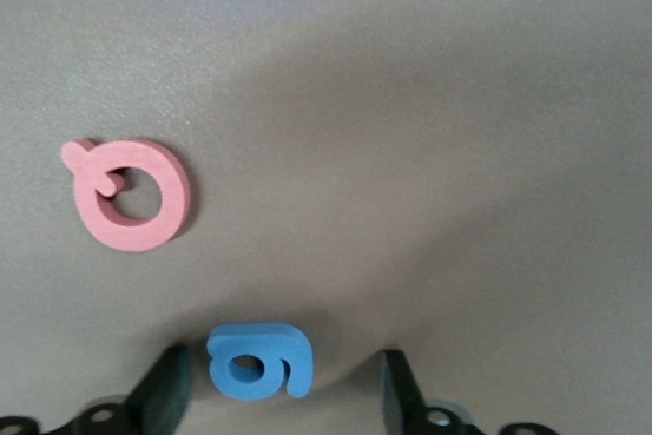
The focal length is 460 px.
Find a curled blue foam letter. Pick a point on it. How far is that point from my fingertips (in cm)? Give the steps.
Where the fingertips would meet: at (285, 381), depth ≈ 16.4 cm
Curled blue foam letter: at (282, 350), depth ≈ 14.2 cm
Ahead = object depth - fingertip depth = 14.2 - 16.4 = -2.2 cm
Right of the fingertips ≈ 0.1 cm
Down from the fingertips ≈ -1.8 cm
Distance = √(ahead² + right² + down²) = √((-2.2)² + 0.1² + (-1.8)²) = 2.8 cm
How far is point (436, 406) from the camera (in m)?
0.12
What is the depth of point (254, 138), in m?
0.13
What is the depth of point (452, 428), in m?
0.11
